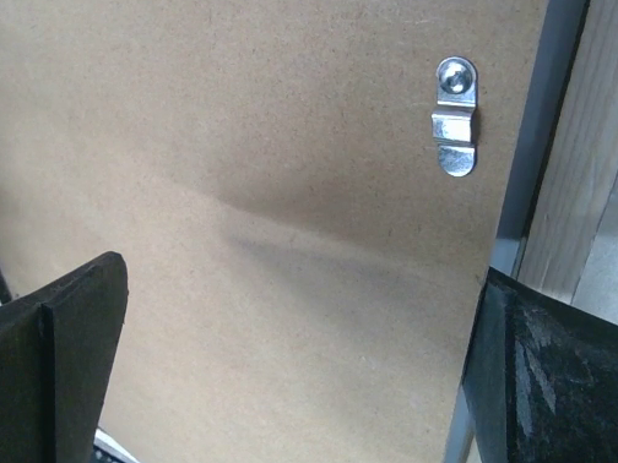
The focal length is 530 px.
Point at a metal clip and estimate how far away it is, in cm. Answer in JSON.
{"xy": [454, 76], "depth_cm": 12.4}
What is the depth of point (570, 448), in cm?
8.2
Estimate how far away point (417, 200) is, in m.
0.14
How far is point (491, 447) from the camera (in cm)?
11.4
